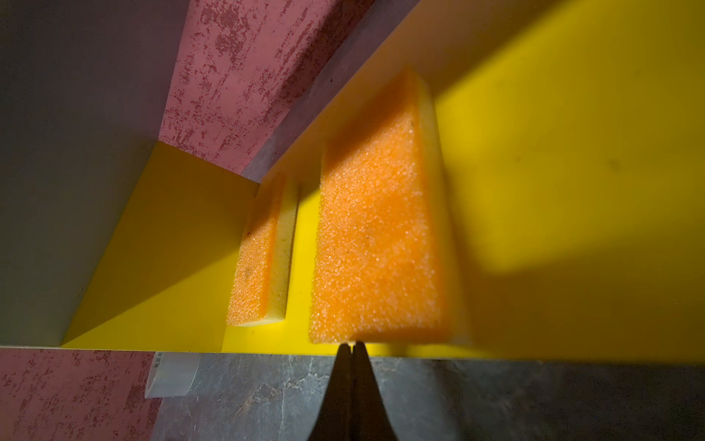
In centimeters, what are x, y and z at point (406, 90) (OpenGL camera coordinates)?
(2.7, 5.3, -11.4)

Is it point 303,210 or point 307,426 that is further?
point 303,210

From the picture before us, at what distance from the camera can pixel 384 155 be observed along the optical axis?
11.1cm

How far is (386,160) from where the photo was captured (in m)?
0.11

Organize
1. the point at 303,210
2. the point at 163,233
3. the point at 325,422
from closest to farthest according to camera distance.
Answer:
the point at 325,422 → the point at 303,210 → the point at 163,233

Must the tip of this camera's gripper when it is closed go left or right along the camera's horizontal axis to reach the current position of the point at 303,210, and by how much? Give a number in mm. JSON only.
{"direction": "left", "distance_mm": 36}

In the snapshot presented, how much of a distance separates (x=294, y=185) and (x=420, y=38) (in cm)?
13.8

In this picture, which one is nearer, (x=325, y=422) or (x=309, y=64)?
(x=325, y=422)

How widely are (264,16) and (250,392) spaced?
0.38m

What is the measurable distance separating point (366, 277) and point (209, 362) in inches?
12.66

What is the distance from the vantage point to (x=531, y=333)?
0.07m

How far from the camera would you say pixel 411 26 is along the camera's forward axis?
0.541 ft

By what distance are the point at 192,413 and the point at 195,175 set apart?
272 mm

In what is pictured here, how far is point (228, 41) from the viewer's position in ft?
1.08

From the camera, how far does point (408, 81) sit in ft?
0.38

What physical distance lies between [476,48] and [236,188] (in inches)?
11.45

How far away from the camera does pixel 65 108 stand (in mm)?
100

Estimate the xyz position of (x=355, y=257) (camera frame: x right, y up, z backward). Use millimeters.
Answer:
(3, -18, -107)

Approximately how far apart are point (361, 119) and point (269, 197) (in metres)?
0.12

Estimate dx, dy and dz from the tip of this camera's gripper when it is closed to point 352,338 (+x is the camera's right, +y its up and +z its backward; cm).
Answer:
(0.3, 0.6, 0.0)

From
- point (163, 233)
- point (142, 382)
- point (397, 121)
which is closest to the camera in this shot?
point (397, 121)

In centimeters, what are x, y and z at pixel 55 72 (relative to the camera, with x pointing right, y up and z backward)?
(-10.4, 4.7, -8.7)

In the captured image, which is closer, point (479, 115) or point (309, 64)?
point (479, 115)

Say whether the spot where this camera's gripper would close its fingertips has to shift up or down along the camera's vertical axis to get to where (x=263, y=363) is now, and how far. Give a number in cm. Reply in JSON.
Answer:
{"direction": "down", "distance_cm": 6.5}

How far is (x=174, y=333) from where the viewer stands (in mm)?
239

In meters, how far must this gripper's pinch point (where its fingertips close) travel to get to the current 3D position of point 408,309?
0.03

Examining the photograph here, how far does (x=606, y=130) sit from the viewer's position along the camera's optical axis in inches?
2.75
